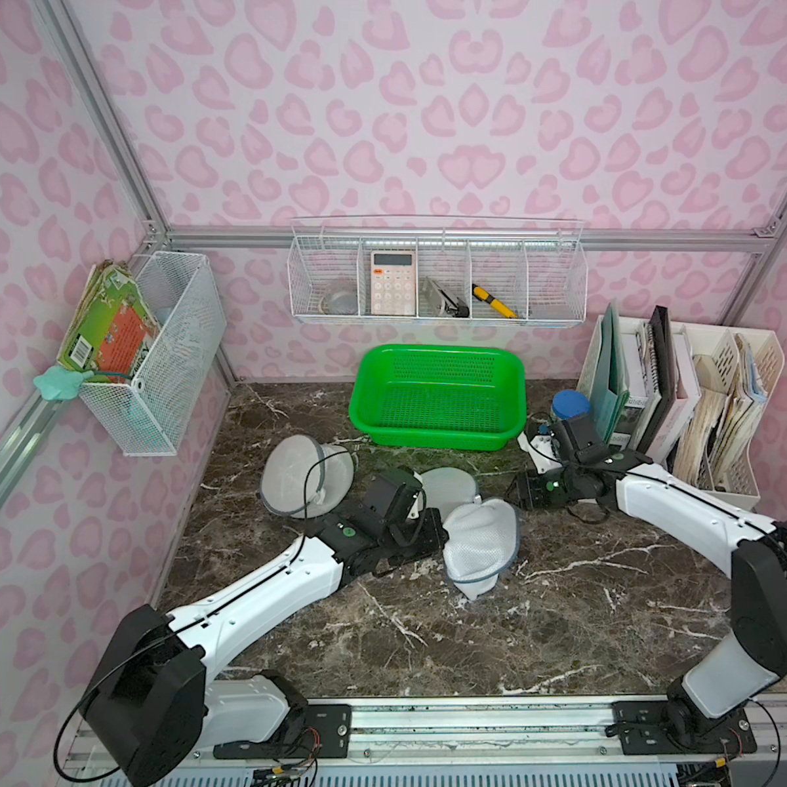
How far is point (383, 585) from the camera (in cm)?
90.3
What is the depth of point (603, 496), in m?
0.661
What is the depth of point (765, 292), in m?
1.027
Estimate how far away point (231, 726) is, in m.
0.548
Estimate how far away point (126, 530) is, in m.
0.881
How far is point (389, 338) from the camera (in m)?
1.184
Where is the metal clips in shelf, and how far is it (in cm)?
(457, 307), 93.3 cm
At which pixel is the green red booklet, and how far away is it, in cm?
(113, 323), 74.8 cm
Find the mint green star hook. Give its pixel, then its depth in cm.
(58, 382), 63.8 cm
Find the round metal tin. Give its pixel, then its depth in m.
(340, 302), 0.947 m
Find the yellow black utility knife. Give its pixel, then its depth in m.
(476, 290), 1.006 m
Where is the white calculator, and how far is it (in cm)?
(392, 271), 96.0 cm
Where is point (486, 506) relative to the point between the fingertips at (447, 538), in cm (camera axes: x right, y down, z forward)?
7.4, -3.7, 9.5
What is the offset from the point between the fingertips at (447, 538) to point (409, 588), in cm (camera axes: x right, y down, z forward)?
-6.8, 10.8, 7.1
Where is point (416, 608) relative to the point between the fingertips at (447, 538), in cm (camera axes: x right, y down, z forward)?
-5.5, 13.7, 4.9
